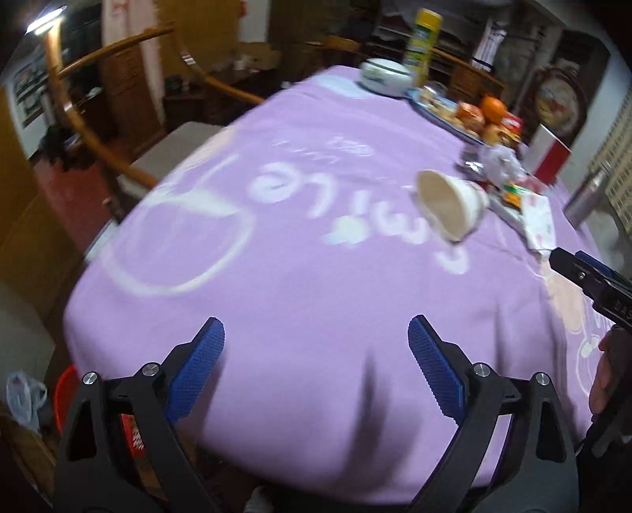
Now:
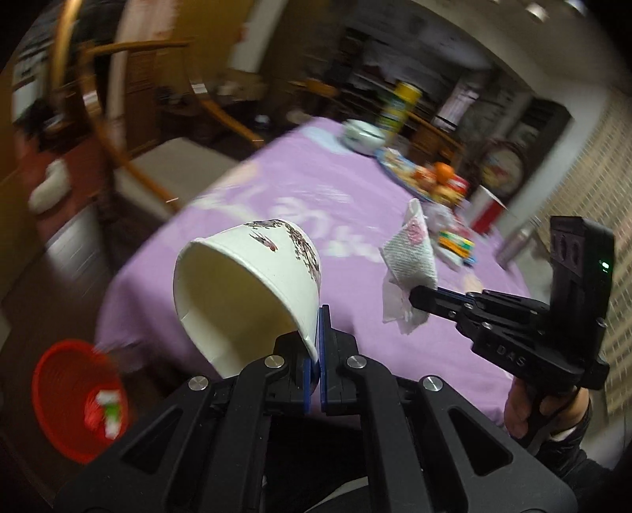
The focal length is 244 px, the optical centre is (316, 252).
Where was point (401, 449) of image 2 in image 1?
on the gripper
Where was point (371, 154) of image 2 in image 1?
[401, 95]
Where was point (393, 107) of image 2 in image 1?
[417, 39]
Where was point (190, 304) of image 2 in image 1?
moved
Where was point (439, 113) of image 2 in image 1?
[472, 55]
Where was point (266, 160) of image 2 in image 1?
[251, 119]
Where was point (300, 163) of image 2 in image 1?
[302, 115]
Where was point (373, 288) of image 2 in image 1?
[409, 292]
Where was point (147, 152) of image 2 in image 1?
[155, 144]
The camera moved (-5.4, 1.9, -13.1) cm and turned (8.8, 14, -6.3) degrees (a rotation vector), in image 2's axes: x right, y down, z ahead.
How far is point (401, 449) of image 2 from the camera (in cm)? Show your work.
In image 1: it moves with the camera, so can't triangulate
Depth by eye ~ 4.0 cm
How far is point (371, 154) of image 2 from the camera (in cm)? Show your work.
In image 1: (401, 95)
Lens distortion: too large to triangulate
Depth by eye ~ 73.4 cm
